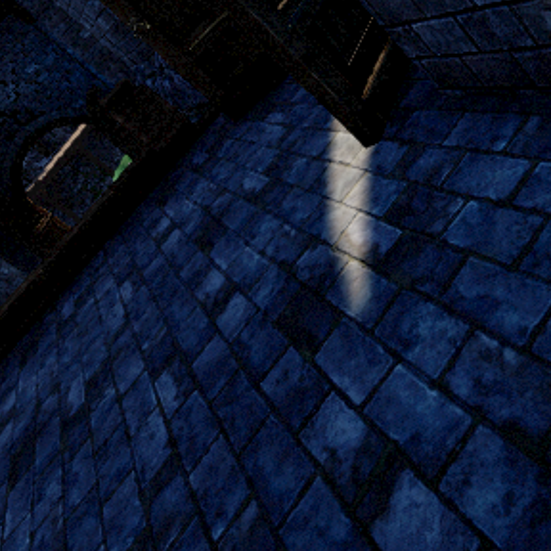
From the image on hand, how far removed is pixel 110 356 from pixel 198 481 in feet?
5.15

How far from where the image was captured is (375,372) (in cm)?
186

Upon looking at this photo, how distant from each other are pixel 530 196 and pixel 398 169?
0.78m

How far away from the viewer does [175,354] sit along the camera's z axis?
303 cm

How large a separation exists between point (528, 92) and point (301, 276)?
1.15 m

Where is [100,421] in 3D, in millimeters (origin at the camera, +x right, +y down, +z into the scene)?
(-790, 645, 3215)

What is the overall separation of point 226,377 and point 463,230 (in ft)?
3.68

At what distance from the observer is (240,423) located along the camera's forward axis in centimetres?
227

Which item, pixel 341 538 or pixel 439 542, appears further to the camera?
pixel 341 538

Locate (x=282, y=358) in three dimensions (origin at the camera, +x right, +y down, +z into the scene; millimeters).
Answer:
(41, 277, 2304)

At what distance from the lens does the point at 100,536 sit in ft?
8.38

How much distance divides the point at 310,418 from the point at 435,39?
1.41 metres

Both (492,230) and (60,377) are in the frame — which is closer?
(492,230)

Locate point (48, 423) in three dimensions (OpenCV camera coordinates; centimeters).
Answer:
(-119, 75, 374)

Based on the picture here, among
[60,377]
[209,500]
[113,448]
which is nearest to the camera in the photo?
[209,500]

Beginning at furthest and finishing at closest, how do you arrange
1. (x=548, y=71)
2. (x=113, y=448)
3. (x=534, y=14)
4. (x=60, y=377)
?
(x=60, y=377) > (x=113, y=448) > (x=548, y=71) > (x=534, y=14)

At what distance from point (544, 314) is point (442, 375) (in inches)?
12.5

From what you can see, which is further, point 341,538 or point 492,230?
point 492,230

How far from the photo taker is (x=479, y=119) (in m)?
2.21

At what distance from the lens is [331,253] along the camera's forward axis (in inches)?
97.3

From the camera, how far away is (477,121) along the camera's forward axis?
221 cm

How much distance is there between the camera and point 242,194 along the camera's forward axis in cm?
372

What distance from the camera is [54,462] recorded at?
3.34m
